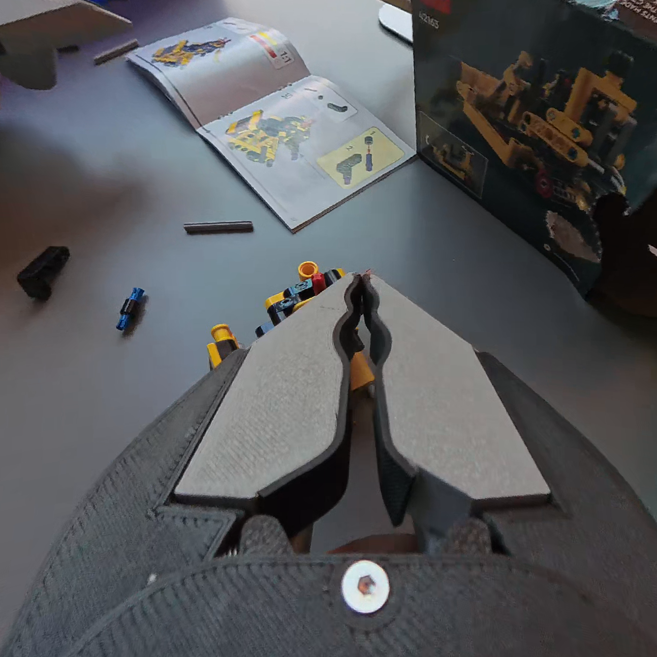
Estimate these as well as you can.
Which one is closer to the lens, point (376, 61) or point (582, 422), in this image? Point (582, 422).
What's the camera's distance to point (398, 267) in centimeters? 21.8 centimetres.
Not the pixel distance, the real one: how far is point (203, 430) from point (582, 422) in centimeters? 16.8 centimetres.
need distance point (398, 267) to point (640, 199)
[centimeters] 11.5 centimetres.
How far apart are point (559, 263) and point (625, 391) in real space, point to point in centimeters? 7.2 centimetres.
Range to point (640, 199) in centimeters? 12.5 centimetres.
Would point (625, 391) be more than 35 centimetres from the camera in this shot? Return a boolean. False
